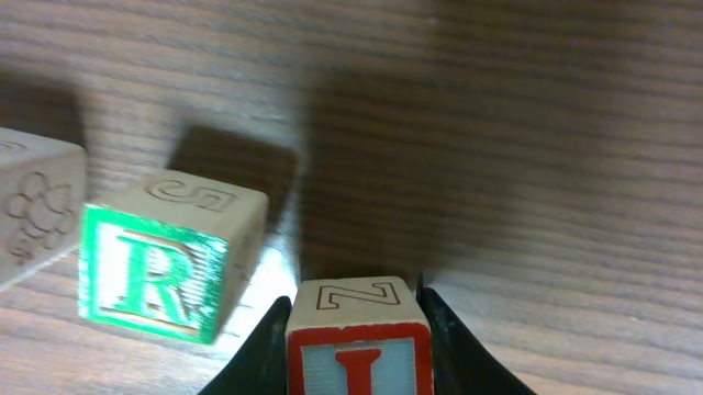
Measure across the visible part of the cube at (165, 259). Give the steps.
Physical size ≈ 3.9 cm
Opposite edges: (150, 332), (184, 174)
Apparent size = √((184 − 150)² + (332 − 174)²) = 162 px
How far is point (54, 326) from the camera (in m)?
0.116
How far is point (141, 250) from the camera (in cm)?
7.2
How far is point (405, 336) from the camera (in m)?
0.072
